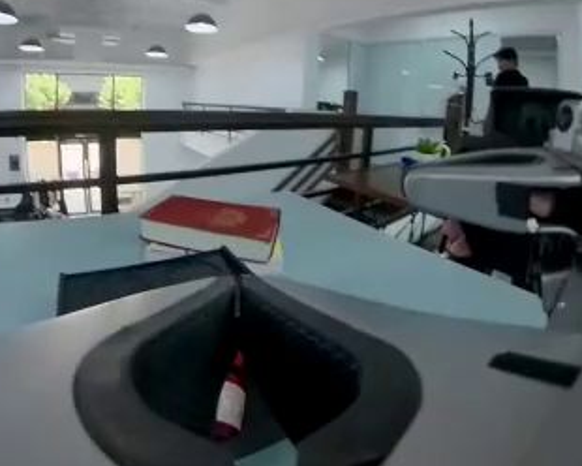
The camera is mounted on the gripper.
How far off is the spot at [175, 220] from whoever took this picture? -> It's about 58.3 centimeters away.
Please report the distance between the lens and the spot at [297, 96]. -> Close to 464.9 centimeters.
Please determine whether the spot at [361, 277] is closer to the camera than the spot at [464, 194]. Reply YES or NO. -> NO
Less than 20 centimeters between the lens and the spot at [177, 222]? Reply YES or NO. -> NO
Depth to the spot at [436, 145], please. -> Somewhere near 174.7 centimeters.
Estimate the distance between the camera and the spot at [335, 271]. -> 56.8 centimeters from the camera.
